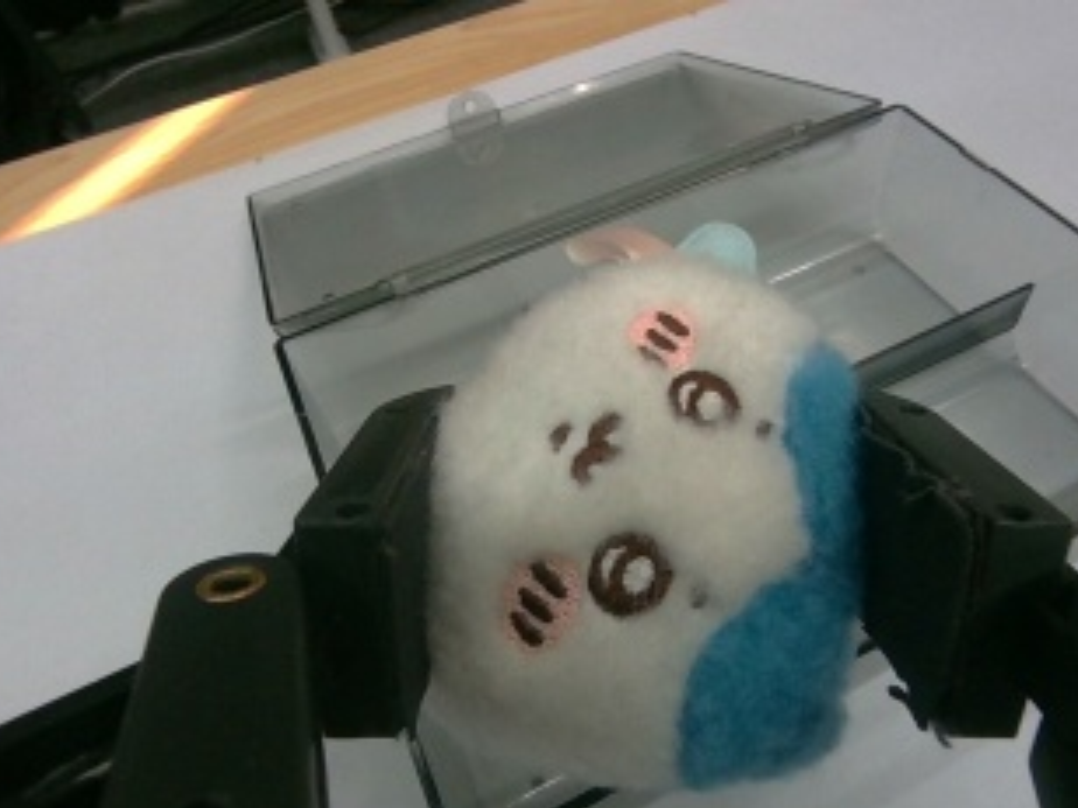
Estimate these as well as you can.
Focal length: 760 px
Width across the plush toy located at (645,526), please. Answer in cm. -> 4 cm.
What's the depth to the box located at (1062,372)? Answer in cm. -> 20 cm.
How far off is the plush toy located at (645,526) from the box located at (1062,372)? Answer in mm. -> 177 mm.
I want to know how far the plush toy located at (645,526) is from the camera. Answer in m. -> 0.07 m.
